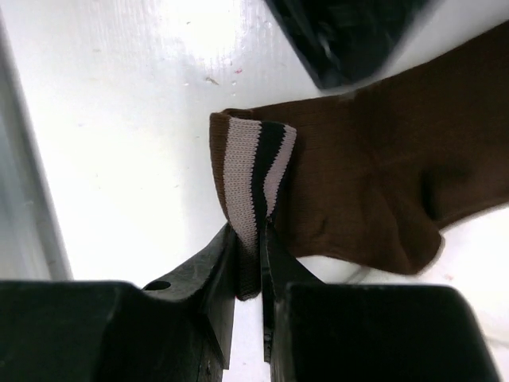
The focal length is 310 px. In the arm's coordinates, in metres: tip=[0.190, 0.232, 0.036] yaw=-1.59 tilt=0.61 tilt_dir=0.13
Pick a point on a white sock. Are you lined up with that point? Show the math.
White sock: at (334, 183)
Where the gripper would land if lowered vertically: (249, 228)
Offset right in the picture ≈ 0.041 m
Offset up in the picture ≈ 0.019 m
Picture right, in the arm's axes = (cos(yaw), sin(yaw)) = (cos(-1.59), sin(-1.59)) = (-0.019, -1.000)
Picture up, in the arm's axes = (-sin(yaw), cos(yaw)) = (1.000, -0.019)
Move = offset right * picture right + offset up * picture up = 0.041 * (-0.019, -1.000) + 0.019 * (1.000, -0.019) = (0.018, -0.041) m
Goal = tip + move = (0.190, 0.232) + (0.018, -0.041) = (0.208, 0.191) m
Length of the move = sqrt(0.018^2 + (-0.041)^2) = 0.045 m
Lined up (within 0.02 m)? 0.045 >= 0.02, so no
